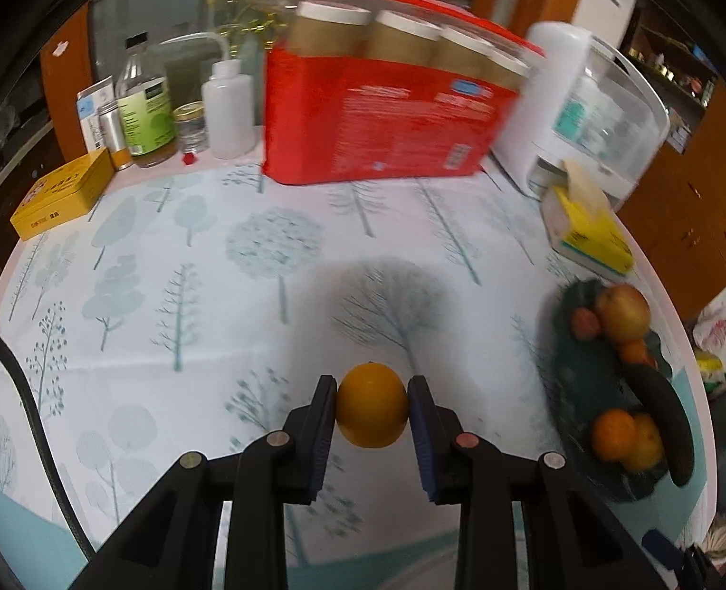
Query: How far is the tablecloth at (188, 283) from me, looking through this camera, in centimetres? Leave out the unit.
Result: 20.7
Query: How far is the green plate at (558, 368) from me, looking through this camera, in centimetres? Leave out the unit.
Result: 18.7
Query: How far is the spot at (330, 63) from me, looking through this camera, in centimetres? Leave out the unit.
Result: 17.4
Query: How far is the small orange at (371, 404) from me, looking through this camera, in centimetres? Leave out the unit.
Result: 10.1
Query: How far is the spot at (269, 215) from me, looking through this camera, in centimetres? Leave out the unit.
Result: 26.2
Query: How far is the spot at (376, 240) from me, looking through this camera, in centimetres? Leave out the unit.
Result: 26.3
